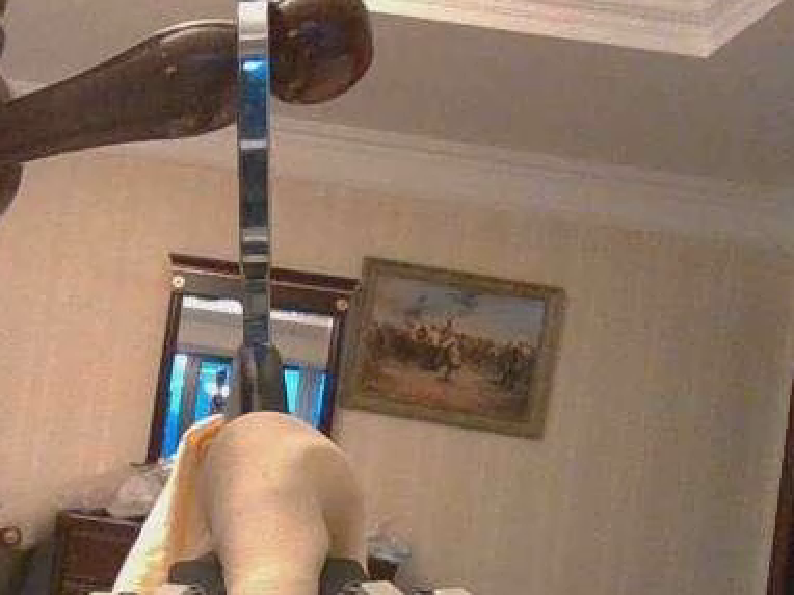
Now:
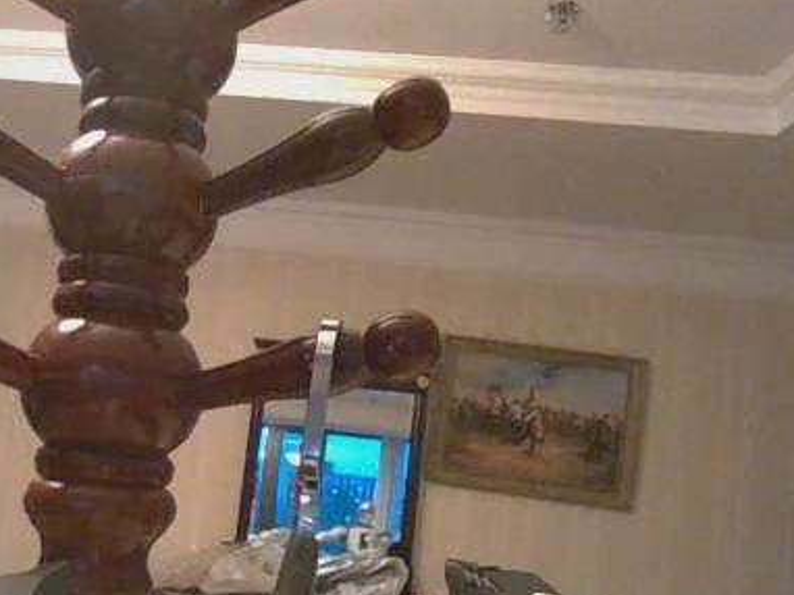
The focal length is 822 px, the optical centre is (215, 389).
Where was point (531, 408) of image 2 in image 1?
[448, 335]
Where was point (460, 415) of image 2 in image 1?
[378, 339]
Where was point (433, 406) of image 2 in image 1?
[351, 330]
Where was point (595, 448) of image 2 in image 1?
[509, 377]
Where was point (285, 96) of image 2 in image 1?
out of view
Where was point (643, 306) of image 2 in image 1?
[563, 235]
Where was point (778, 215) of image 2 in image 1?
[699, 146]
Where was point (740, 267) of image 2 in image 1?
[659, 199]
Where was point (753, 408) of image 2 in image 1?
[661, 340]
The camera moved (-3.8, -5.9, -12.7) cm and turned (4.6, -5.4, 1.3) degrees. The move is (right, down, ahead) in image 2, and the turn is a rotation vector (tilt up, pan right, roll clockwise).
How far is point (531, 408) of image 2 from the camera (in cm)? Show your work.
Match in image 1: (448, 335)
Lens distortion: small
With the camera's turn undone = (448, 335) rotated by (-4.6, 5.4, -1.3) degrees = (533, 394)
Parallax in y = 394 - 408 = -14 px
Pixels from centre = 394 - 389 = 5 px
Depth = (focal length * move down - pixels from centre * move ahead) / parallax = (822 * (-5.9) - 5 * (-12.7)) / (-14) = (-4849.8 - (-63.5)) / (-14) = -4786.3 / (-14) = 341.9 cm
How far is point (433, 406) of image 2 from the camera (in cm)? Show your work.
Match in image 1: (351, 330)
Lens distortion: small
With the camera's turn undone = (351, 330) rotated by (-4.6, 5.4, -1.3) degrees = (431, 392)
Parallax in y = 392 - 406 = -14 px
Pixels from centre = 392 - 389 = 3 px
Depth = (focal length * move down - pixels from centre * move ahead) / parallax = (822 * (-5.9) - 3 * (-12.7)) / (-14) = (-4849.8 - (-38.1)) / (-14) = -4811.7 / (-14) = 343.7 cm
